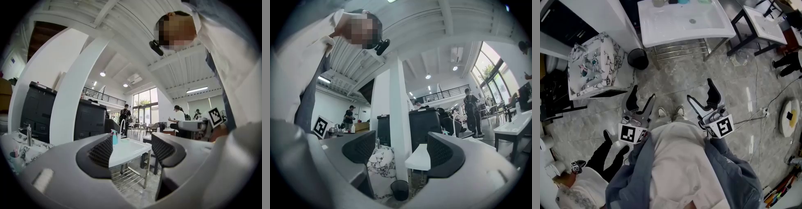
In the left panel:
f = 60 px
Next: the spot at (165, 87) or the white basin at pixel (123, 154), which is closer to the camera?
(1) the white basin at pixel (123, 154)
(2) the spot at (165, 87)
(1)
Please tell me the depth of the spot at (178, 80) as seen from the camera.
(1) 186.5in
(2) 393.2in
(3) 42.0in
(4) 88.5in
(4)
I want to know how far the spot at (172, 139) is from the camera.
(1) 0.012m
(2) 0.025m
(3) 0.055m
(3)
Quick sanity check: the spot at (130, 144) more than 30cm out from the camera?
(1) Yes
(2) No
(1)
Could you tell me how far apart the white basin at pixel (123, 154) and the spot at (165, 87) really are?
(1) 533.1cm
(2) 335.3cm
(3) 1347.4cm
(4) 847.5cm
(2)
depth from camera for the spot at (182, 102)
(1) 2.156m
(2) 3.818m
(2)
